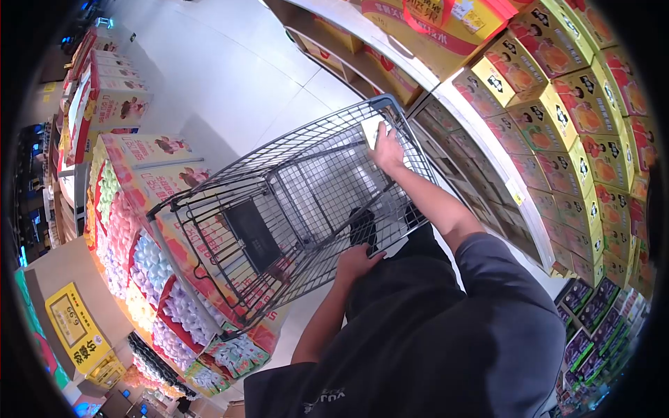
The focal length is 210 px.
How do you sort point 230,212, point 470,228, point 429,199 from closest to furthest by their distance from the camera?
point 470,228, point 429,199, point 230,212

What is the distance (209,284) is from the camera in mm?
765

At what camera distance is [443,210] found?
362mm

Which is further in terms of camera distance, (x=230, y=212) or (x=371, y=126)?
(x=230, y=212)

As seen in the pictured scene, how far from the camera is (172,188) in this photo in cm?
96.7

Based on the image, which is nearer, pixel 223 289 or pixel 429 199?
pixel 429 199

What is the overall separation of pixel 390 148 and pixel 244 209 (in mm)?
562

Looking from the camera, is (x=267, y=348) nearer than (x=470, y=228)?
No

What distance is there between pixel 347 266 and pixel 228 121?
4.561 feet

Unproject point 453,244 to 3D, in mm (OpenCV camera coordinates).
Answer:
(210, 57, 342)

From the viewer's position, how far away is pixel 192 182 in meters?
1.146

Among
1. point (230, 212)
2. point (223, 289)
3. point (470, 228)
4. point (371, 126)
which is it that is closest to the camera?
point (470, 228)

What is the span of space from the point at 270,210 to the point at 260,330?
533 mm

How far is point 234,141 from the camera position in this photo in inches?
52.83

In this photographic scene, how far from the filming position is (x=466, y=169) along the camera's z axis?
0.777 meters

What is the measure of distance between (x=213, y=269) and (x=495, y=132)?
3.982 feet

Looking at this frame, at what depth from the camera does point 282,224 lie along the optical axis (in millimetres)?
917

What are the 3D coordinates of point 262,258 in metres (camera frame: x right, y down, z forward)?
(-0.276, 0.170, 0.752)

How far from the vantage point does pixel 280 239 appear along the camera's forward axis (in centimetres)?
87.3

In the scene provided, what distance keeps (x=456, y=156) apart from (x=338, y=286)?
69.9 cm

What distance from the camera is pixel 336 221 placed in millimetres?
933

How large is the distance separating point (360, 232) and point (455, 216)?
0.489 metres

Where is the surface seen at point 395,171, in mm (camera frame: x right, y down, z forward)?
(140, -98, 494)
